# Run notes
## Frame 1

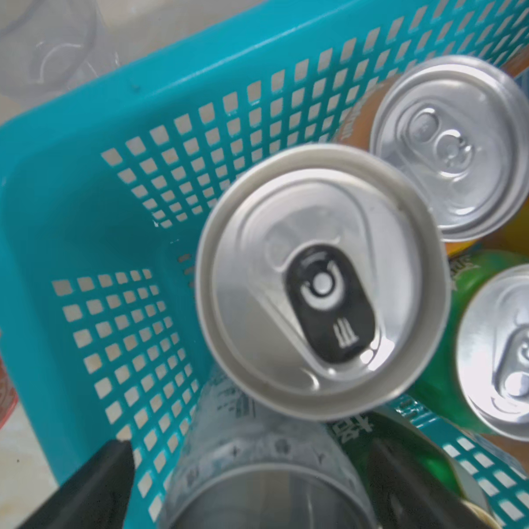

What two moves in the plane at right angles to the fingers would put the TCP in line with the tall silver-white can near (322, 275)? 1.7 cm to the right; 6.0 cm up.
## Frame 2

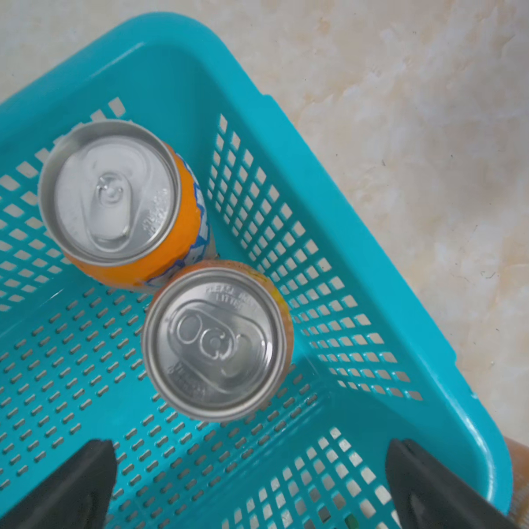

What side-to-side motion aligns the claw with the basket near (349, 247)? 4.5 cm to the right.
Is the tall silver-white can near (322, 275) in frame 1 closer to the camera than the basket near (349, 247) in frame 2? Yes.
